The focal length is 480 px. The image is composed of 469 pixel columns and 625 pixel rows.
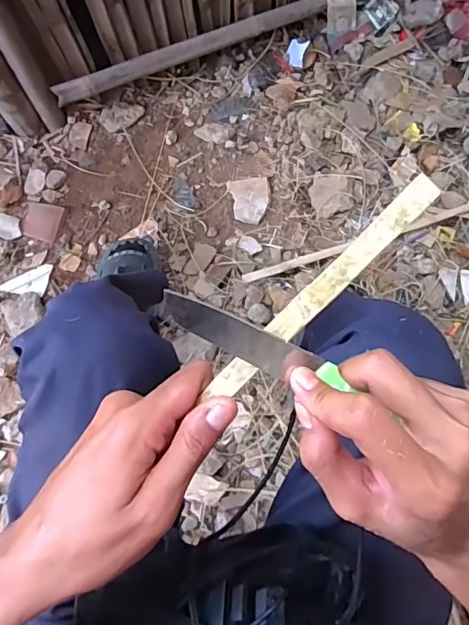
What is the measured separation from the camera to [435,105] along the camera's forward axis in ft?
3.454

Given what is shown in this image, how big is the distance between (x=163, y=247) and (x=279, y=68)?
1.901 feet

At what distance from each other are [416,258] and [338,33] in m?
0.638

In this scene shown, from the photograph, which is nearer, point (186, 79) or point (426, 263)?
point (426, 263)

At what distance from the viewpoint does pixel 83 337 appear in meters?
0.419

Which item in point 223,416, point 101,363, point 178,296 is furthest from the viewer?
point 101,363

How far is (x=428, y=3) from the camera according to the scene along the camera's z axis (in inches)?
43.19

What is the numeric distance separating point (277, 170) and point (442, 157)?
1.281 feet

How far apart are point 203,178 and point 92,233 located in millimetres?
282

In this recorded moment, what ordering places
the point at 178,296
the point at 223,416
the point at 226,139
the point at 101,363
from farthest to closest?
the point at 226,139 → the point at 101,363 → the point at 223,416 → the point at 178,296

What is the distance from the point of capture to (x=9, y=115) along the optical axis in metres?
1.056

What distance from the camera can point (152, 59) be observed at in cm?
105.1

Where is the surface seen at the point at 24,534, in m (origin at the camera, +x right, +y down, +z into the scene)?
(-0.107, 0.109, 0.274)

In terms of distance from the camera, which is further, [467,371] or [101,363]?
[467,371]

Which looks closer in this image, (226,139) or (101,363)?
(101,363)

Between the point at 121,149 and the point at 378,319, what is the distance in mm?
892

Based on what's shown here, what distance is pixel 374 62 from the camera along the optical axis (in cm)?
113.2

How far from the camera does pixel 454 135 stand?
105.3 cm

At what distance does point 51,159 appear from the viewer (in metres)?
1.126

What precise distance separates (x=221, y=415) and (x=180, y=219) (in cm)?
85.3

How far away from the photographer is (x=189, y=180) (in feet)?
3.600

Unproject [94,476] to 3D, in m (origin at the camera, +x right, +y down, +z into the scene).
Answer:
(-0.071, 0.080, 0.267)

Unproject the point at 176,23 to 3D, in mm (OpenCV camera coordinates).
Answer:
(-136, -682, 1016)
